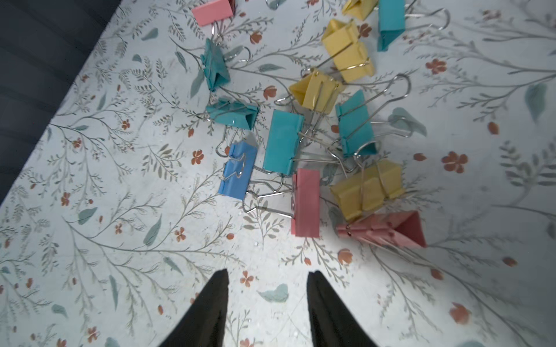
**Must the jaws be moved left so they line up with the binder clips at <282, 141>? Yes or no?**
no

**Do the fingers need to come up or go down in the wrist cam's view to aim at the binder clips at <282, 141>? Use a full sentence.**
For the jaws to point directly at the binder clips at <282, 141>, the camera frame direction is up.

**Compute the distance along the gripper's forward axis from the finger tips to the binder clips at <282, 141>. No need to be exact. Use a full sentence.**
The along-axis distance from the fingertips to the binder clips at <282, 141> works out to 105 millimeters.

